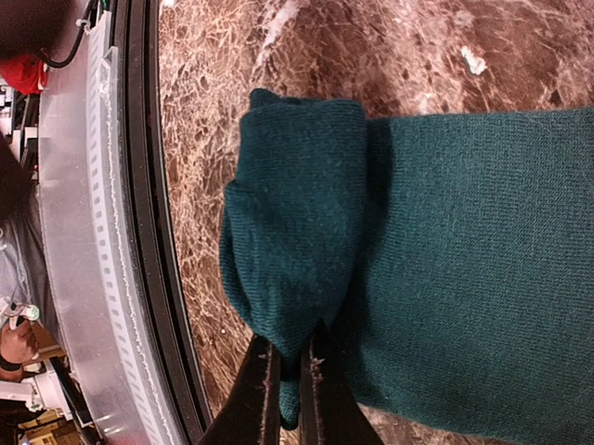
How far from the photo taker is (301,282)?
0.07 meters

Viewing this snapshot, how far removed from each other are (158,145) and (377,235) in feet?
0.41

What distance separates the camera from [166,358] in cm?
17.5

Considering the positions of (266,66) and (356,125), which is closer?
(356,125)

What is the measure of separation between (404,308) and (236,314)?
74 millimetres

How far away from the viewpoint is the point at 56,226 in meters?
0.35

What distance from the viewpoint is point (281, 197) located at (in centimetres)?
7.2

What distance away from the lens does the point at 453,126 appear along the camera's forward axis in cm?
6.1

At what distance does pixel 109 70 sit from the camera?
0.18 metres

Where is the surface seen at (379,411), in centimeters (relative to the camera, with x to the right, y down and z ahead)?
(2.9, 6.0, 8.6)

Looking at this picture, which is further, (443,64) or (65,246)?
(65,246)

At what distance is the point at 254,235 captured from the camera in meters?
0.07

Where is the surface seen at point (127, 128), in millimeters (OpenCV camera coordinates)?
(-100, -60, 177)

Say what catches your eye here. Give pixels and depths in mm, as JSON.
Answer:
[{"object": "teal sock", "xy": [464, 251], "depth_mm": 60}, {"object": "table", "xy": [390, 56], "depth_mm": 73}]

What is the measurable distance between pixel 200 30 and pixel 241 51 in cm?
3.6

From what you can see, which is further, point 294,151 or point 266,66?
point 266,66

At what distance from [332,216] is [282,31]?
6.9cm

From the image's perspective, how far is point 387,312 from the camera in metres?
0.07
